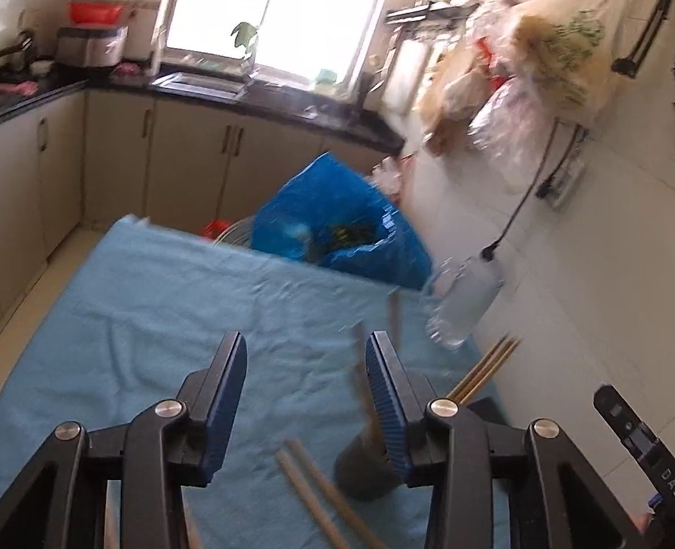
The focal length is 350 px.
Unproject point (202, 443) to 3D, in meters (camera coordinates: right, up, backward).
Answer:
(-0.030, -0.040, -0.071)

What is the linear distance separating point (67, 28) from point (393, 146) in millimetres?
1570

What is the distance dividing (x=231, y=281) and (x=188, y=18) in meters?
1.848

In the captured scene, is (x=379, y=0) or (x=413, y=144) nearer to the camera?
(x=413, y=144)

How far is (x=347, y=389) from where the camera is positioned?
0.463 m

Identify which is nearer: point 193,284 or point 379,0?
point 193,284

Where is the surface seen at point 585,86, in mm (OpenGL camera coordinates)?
(450, 315, -438)

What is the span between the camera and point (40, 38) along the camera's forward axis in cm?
97.6

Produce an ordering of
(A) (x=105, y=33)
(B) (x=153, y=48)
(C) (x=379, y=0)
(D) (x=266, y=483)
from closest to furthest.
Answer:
1. (D) (x=266, y=483)
2. (A) (x=105, y=33)
3. (B) (x=153, y=48)
4. (C) (x=379, y=0)

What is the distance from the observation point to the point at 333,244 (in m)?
0.926

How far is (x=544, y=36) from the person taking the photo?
1.376ft

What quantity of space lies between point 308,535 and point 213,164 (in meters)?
1.438

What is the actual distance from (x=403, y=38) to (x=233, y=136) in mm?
999

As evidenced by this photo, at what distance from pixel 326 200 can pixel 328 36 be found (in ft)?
4.539

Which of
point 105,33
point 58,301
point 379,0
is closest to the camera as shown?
point 58,301

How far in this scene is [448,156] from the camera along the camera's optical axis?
1077 millimetres

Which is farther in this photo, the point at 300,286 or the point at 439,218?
the point at 439,218

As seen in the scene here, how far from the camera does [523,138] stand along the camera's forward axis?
0.666 m

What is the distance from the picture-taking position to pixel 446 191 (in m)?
1.070

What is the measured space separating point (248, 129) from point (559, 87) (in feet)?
3.926

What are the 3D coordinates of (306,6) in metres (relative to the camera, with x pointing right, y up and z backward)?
(-0.140, 1.477, -1.527)

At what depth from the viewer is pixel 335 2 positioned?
1524 mm

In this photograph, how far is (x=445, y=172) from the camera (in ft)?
3.579
